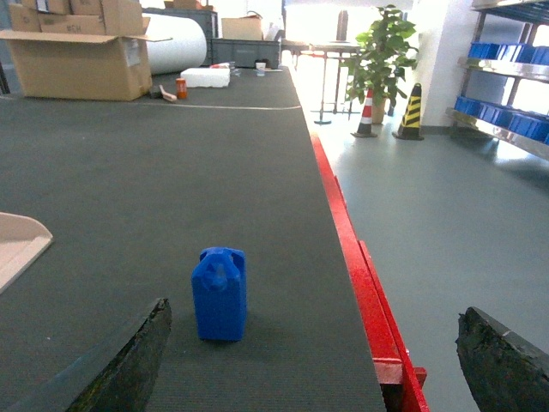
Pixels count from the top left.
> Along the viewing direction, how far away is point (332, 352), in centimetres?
35.1
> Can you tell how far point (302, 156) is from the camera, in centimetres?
92.2
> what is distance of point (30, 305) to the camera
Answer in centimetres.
40.1
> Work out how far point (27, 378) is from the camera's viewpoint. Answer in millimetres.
316
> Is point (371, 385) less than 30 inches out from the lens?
yes
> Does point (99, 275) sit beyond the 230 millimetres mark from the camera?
yes
